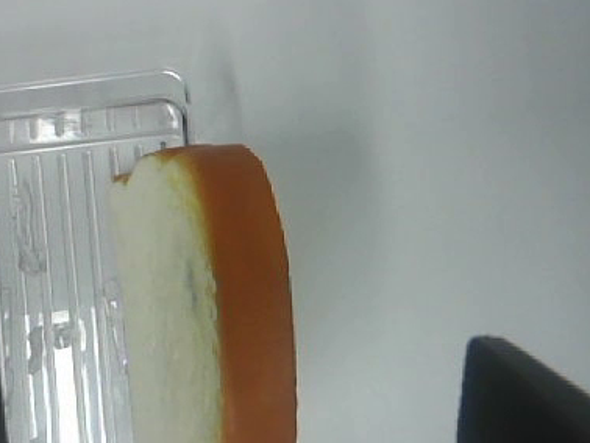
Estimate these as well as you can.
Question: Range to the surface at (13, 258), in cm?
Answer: 31.7 centimeters

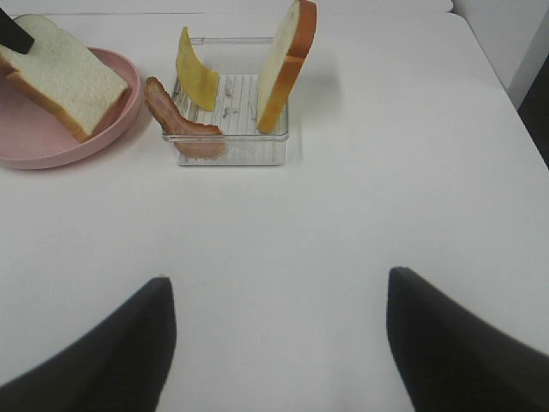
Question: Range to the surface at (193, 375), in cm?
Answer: 33.2 centimeters

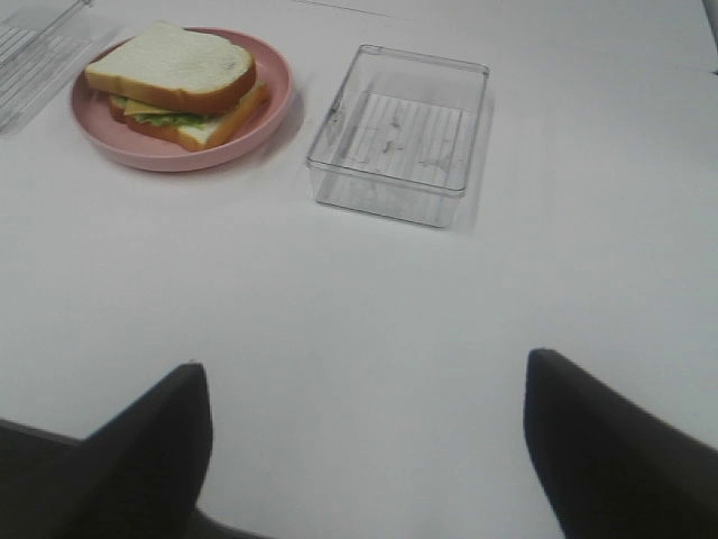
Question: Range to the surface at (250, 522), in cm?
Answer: 32.0 centimeters

